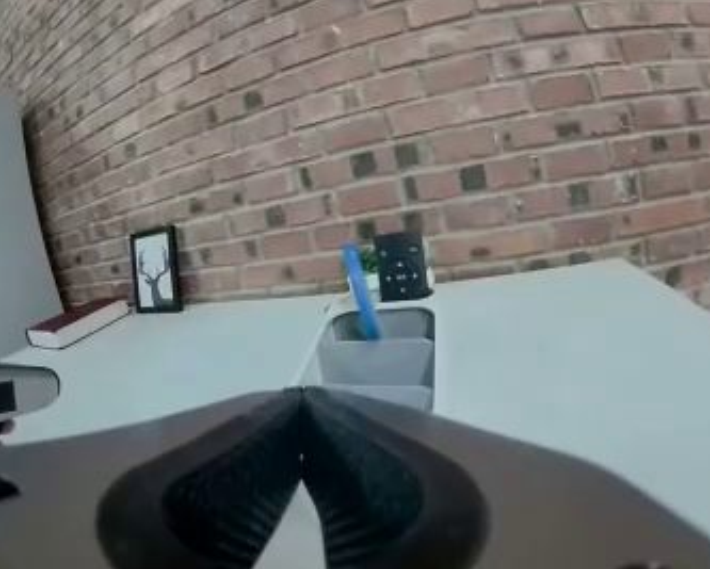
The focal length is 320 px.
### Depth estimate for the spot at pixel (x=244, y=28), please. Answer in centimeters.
48.4 centimeters

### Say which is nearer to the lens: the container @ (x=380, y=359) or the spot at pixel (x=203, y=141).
the container @ (x=380, y=359)

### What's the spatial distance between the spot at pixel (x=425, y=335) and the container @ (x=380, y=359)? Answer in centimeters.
4.6 centimeters

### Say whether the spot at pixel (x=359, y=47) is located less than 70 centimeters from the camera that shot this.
yes

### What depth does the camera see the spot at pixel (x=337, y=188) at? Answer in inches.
22.4 inches

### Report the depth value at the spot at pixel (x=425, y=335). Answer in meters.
0.260 meters

